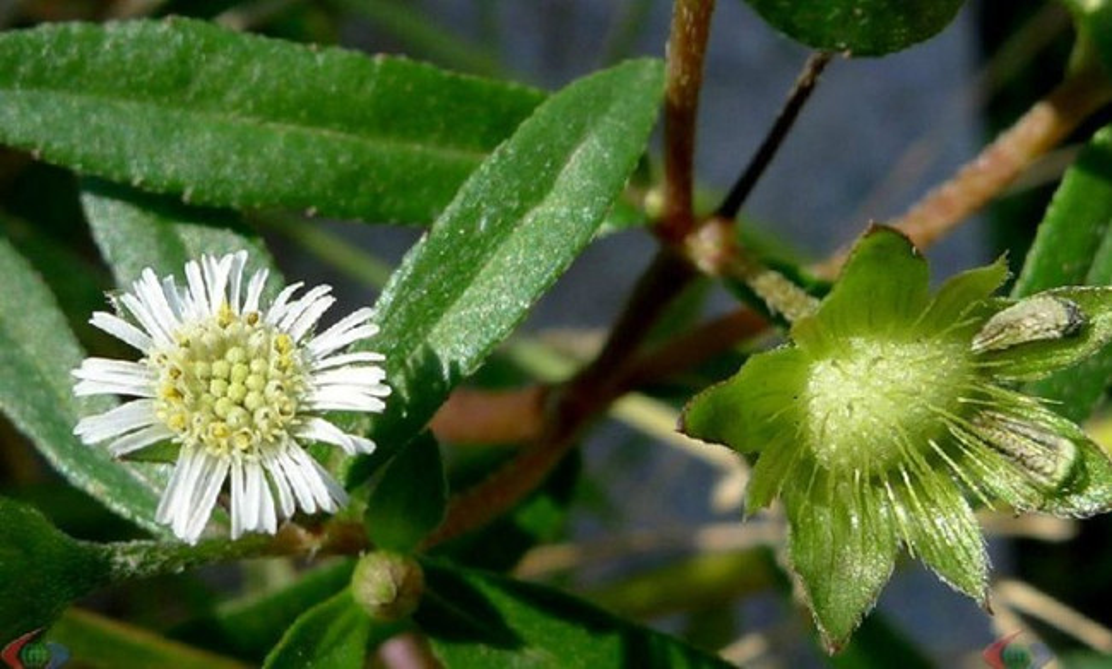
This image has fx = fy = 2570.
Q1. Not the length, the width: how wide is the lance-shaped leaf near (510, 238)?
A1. 0.004 m

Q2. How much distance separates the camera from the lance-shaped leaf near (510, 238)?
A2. 0.074 m

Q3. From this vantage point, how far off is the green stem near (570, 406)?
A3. 0.087 m

